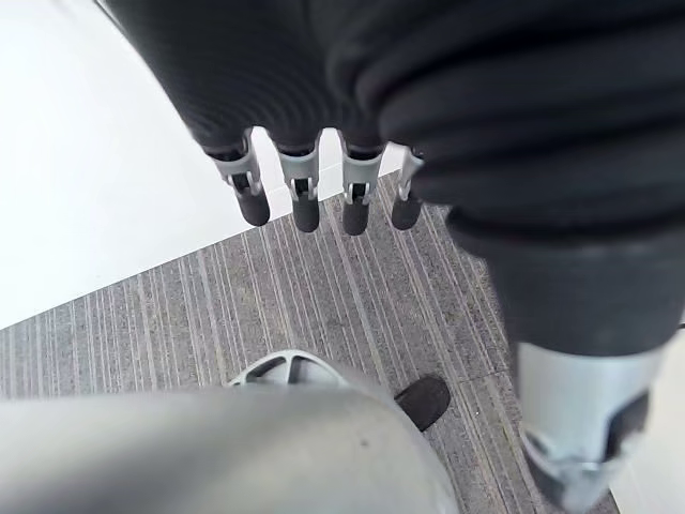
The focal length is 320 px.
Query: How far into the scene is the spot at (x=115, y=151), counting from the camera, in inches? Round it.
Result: 17 inches
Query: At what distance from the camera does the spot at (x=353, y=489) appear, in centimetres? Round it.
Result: 13 centimetres
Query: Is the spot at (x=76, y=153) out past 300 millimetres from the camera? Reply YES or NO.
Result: YES
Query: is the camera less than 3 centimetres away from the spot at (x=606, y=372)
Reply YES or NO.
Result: NO
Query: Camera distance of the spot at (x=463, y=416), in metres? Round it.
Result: 0.55 metres
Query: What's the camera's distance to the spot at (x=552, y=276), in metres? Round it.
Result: 0.05 metres
